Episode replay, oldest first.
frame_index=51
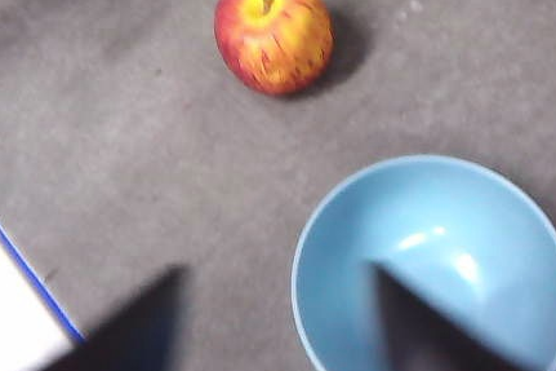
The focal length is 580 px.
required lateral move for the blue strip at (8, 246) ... left
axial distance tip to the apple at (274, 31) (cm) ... 23.9
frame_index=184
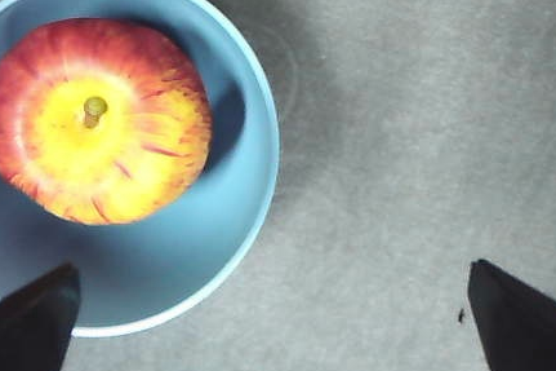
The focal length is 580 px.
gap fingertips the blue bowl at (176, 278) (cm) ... 8.9
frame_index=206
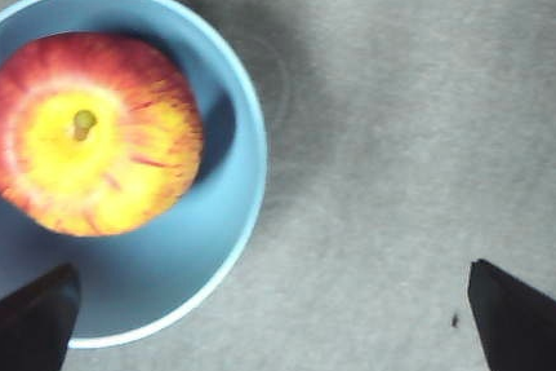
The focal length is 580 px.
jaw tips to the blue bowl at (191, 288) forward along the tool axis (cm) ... 5.8
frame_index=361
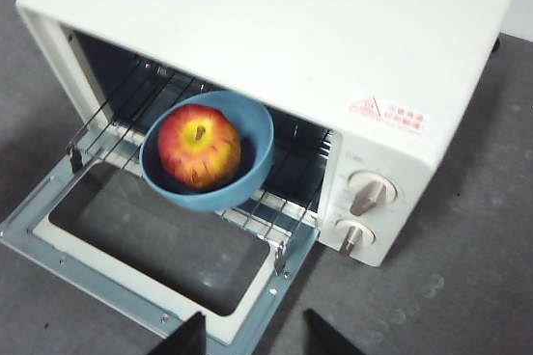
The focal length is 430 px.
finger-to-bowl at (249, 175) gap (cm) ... 23.0
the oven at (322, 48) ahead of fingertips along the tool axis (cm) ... 23.6
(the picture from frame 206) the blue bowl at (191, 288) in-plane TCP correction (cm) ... 2.8 left, then 4.3 down
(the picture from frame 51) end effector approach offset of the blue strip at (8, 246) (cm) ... 23.7
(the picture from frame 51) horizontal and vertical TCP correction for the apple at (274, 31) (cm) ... 0.1 left, then 0.8 up
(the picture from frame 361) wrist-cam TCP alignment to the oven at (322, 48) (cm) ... 5.0 right, then 7.4 up
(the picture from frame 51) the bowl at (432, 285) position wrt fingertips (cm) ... 8.3 right, then 11.0 down, then 15.5 forward
